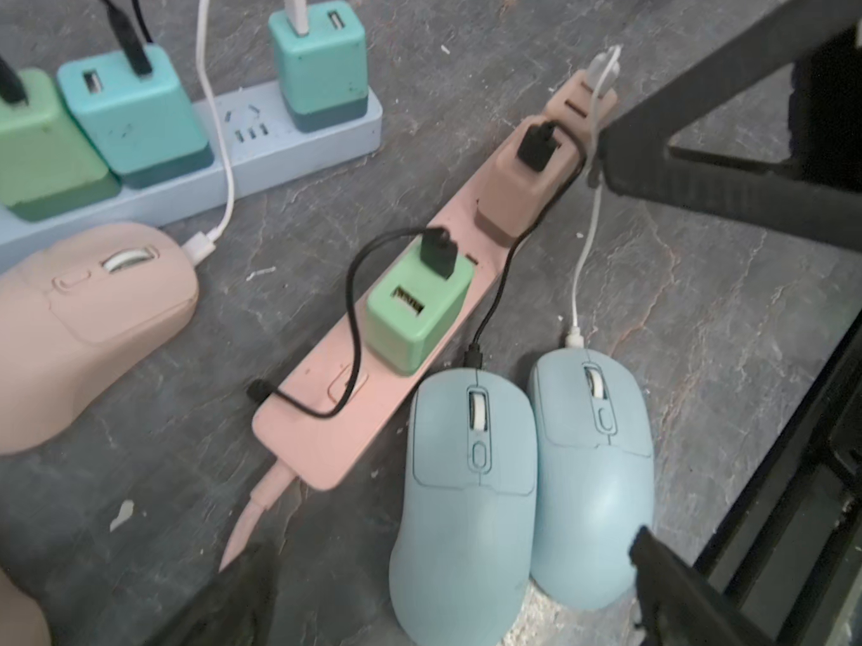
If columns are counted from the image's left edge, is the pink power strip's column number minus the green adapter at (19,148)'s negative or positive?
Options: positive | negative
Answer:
positive
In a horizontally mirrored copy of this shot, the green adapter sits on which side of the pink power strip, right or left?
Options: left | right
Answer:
right
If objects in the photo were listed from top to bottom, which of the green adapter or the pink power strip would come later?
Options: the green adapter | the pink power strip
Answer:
the pink power strip
